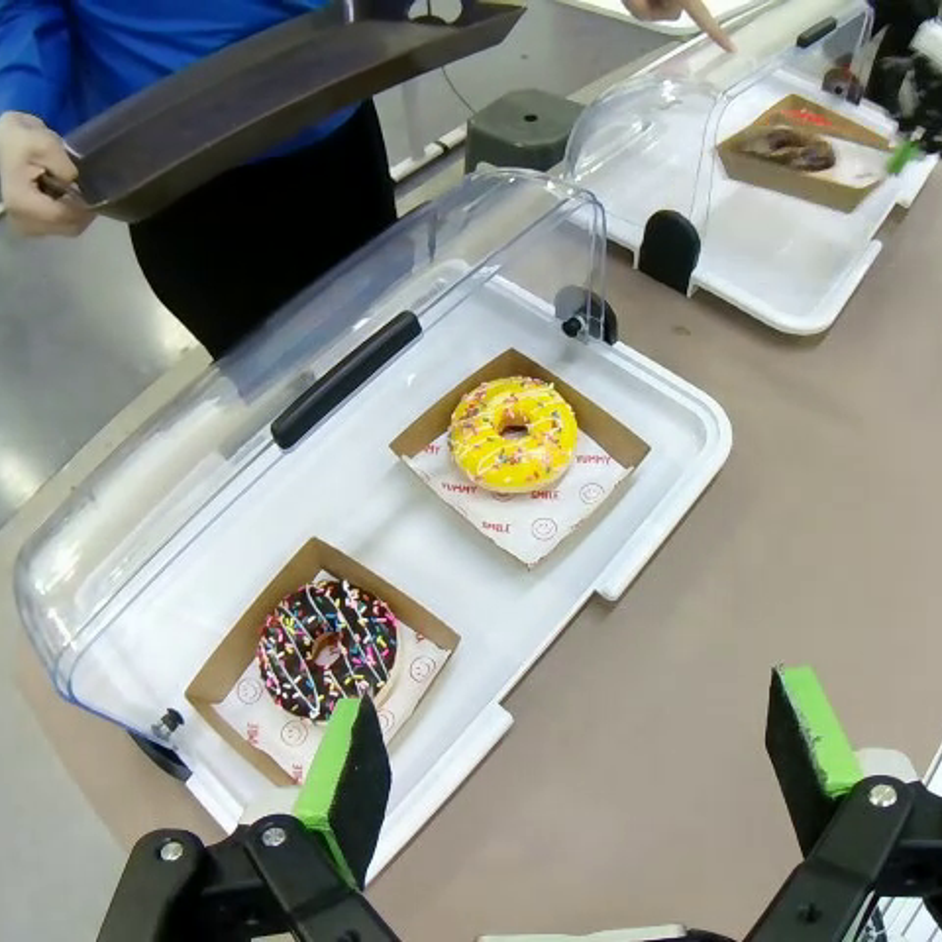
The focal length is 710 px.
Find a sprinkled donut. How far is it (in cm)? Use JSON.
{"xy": [328, 638], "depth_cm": 42.1}
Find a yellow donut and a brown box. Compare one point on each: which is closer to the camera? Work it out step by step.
Yellow donut: at (530, 460), depth: about 49.1 cm
Brown box: at (232, 656), depth: about 43.1 cm
Depths: 43.1 < 49.1
Answer: brown box
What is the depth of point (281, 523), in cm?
50.3
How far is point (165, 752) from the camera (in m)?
0.374
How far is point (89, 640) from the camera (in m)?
0.289
